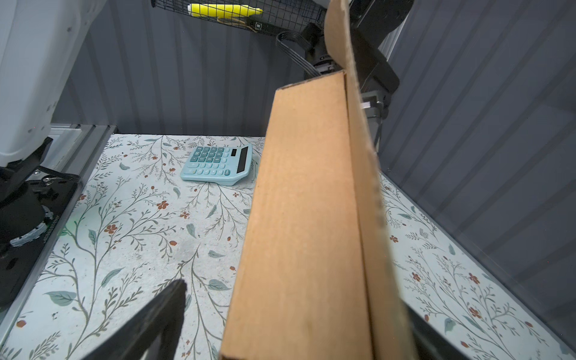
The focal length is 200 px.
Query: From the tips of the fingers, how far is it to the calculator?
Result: around 38.4 cm
